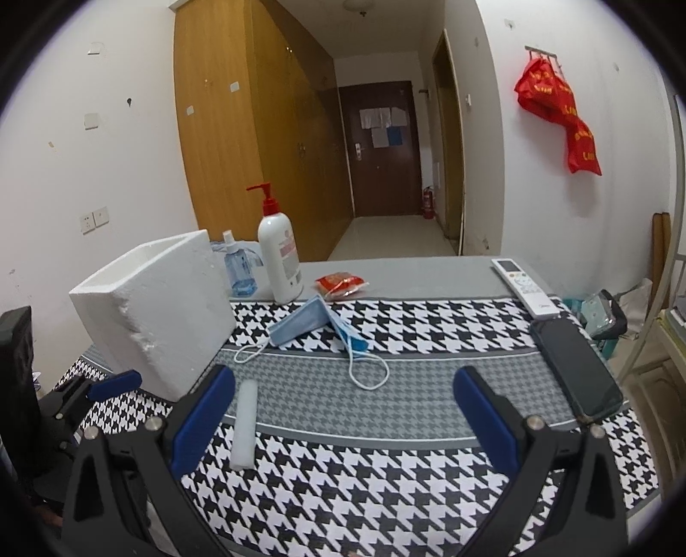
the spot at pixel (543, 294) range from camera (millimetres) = 315
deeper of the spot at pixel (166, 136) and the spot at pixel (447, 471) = spot at pixel (166, 136)
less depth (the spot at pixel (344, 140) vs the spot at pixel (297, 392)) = spot at pixel (297, 392)
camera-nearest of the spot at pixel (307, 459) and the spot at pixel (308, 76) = spot at pixel (307, 459)
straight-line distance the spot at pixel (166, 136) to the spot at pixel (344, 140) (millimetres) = 2699
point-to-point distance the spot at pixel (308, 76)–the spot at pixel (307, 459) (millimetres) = 2749
